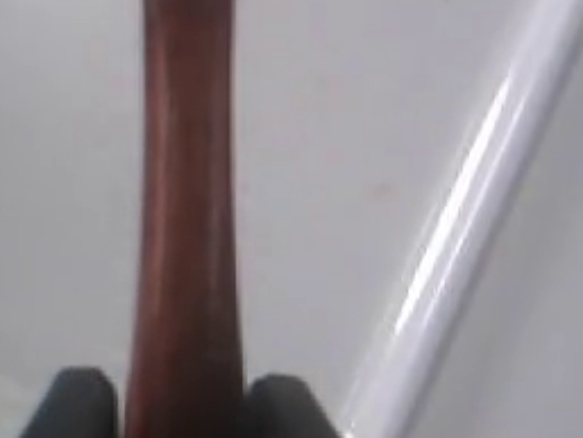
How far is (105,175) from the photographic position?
348mm

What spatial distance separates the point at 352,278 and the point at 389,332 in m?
0.02

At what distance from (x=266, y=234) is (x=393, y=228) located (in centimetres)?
4.1

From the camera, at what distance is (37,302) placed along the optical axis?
13.54 inches

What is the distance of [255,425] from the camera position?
10.4 cm

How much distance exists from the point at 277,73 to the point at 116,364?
4.15 inches

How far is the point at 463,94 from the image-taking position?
0.37 m

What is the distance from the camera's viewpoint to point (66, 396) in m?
0.11

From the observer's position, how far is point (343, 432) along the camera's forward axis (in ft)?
1.18

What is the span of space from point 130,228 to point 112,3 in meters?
0.07

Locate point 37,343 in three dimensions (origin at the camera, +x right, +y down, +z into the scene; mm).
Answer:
(-79, 39, 344)

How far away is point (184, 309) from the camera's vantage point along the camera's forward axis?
0.331ft

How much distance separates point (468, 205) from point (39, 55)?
5.70 inches

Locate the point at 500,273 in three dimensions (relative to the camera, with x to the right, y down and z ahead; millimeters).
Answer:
(66, 17, 367)

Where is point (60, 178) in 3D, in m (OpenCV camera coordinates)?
(-0.073, -0.013, 0.346)

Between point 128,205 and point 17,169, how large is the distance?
0.120 ft

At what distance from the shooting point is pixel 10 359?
1.122ft

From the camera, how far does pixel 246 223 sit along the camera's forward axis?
0.35 metres
